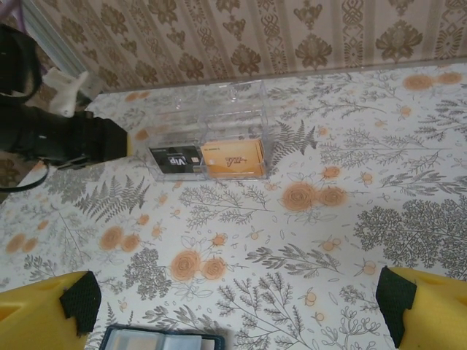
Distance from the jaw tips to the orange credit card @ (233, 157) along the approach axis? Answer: ~12.4 inches.
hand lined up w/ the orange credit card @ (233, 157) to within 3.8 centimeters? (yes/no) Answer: No.
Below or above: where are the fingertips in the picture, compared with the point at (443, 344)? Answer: Above.
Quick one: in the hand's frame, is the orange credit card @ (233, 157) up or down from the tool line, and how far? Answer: 3.1 inches down.
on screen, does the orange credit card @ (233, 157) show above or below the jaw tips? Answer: Above.
